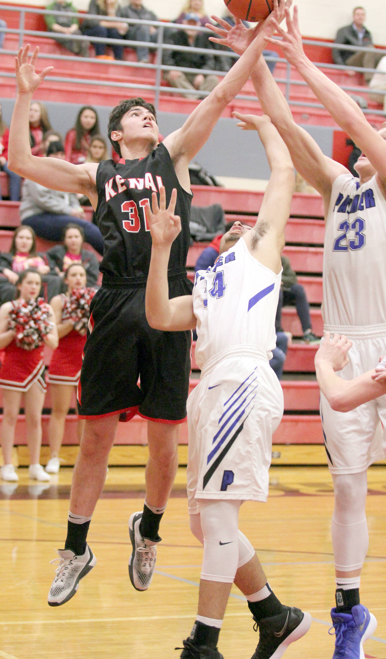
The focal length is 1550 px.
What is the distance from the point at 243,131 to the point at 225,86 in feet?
52.5

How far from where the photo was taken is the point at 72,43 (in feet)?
81.5

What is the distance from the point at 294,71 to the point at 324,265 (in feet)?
73.1

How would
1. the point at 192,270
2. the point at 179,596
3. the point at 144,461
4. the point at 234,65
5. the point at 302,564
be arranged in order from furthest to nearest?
the point at 192,270
the point at 144,461
the point at 302,564
the point at 179,596
the point at 234,65

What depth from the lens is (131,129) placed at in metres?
7.58

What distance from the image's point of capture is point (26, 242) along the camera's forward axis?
1695 centimetres

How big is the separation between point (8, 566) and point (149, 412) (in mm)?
2325

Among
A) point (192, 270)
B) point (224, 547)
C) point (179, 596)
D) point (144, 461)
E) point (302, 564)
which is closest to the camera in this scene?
point (224, 547)

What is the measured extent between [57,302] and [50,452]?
1527mm

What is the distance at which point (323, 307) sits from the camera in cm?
725

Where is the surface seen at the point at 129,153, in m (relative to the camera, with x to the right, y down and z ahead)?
(-0.31, -0.87, 7.67)

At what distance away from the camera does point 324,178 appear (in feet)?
24.1

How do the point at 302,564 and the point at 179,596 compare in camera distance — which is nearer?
the point at 179,596

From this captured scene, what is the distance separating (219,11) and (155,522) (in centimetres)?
2124

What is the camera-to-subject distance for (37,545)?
10148 mm

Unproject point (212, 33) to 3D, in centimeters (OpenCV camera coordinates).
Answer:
(31, -471, 2467)

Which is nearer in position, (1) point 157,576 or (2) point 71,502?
(2) point 71,502

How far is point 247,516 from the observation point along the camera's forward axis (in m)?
12.6

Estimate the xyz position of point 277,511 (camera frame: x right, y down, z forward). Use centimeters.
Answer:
(71, 153, 1302)

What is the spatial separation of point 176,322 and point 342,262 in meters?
1.20

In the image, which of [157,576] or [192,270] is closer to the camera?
[157,576]

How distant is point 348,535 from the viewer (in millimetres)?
6598

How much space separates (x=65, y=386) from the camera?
15.6m
